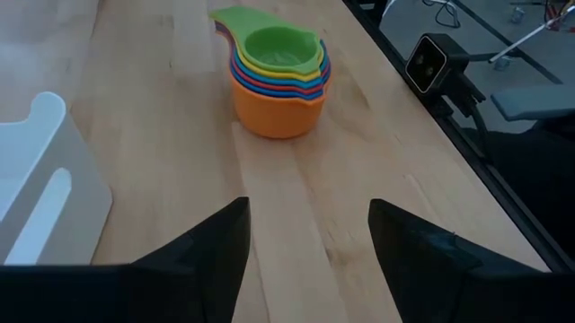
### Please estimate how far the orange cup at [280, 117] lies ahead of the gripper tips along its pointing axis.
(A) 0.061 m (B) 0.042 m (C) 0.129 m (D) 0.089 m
C

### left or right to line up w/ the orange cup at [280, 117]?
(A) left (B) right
A

